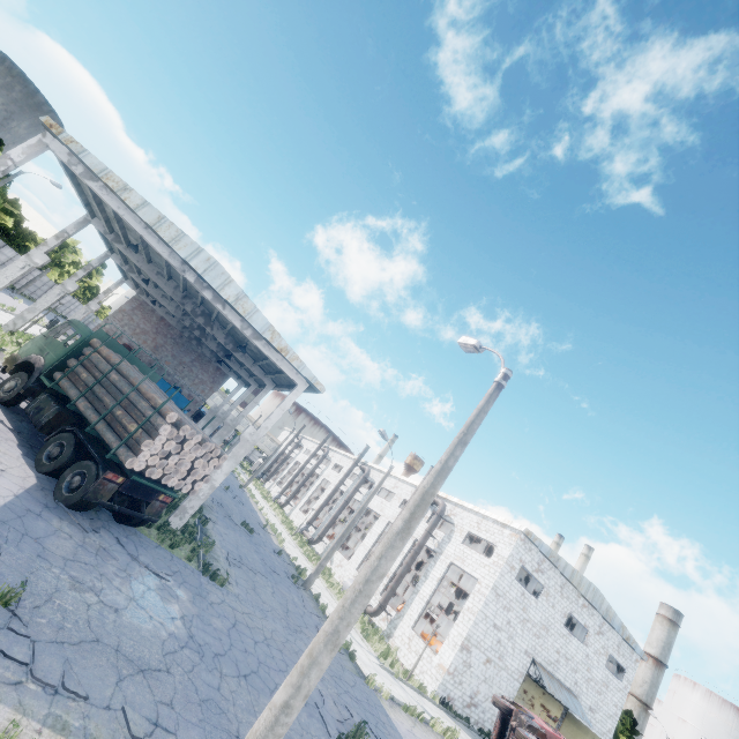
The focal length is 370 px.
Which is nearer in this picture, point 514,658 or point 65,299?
point 514,658

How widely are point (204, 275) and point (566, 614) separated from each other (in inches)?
1262

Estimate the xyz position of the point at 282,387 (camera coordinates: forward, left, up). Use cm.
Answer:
(2192, 517, -106)

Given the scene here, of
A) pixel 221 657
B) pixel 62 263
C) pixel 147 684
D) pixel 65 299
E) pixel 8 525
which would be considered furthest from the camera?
pixel 65 299

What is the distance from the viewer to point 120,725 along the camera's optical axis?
5656mm

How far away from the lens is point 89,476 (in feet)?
33.2

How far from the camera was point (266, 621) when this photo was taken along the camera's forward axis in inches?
525

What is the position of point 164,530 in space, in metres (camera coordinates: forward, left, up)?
(13.14, 7.29, -5.73)

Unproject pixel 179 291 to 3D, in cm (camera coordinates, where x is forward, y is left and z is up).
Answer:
(2138, 1099, 451)

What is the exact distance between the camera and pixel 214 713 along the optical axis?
24.2 ft

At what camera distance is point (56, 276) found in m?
55.8

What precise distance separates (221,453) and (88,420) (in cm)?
393

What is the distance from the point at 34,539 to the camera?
7938 millimetres

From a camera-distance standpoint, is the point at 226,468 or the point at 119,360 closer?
the point at 119,360

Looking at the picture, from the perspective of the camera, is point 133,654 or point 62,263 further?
point 62,263

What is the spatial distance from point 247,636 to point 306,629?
551 centimetres

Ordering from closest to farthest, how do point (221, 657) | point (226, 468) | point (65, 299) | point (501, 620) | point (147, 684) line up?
point (147, 684) < point (221, 657) < point (226, 468) < point (501, 620) < point (65, 299)

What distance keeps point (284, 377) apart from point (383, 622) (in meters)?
20.2

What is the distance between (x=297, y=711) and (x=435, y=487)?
161 inches

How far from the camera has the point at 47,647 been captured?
5.87 metres

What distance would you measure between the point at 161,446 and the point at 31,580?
4.13 m

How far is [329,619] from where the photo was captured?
627 cm

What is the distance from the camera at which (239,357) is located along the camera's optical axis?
74.6ft
